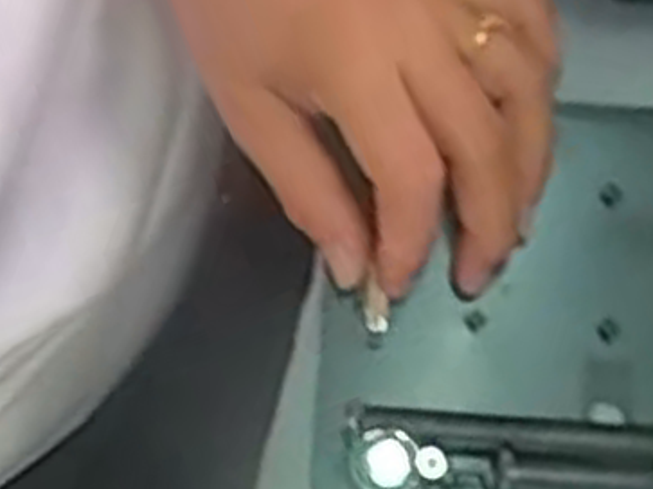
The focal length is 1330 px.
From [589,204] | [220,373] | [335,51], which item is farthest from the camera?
[220,373]

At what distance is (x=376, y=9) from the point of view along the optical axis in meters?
0.394

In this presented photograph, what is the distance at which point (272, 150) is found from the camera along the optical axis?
1.362 ft

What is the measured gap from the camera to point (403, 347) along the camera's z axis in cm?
41.9

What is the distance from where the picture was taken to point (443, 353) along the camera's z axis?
41.9 cm

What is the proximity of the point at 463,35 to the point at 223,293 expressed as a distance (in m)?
0.273

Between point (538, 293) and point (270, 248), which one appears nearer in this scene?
point (538, 293)

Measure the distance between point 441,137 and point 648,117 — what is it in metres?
0.086

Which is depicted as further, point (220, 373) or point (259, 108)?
point (220, 373)

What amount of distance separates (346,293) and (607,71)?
11.6cm

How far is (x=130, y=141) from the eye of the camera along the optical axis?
45.7 centimetres

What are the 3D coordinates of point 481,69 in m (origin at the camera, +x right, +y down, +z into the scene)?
(0.046, -0.053, 0.400)

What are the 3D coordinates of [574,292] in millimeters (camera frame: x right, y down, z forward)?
(79, 15, 425)

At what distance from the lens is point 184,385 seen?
2.084ft

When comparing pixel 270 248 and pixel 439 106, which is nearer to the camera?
pixel 439 106

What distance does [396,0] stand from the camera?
0.396m

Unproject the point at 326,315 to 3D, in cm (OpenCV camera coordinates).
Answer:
(0.0, 2.3, 42.2)

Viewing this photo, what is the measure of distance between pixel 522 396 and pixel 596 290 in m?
0.042

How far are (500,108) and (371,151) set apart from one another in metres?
0.042

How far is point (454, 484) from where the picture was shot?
405mm

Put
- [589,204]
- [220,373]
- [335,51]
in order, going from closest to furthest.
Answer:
[335,51] < [589,204] < [220,373]

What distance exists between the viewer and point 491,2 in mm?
416

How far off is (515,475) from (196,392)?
10.48 inches
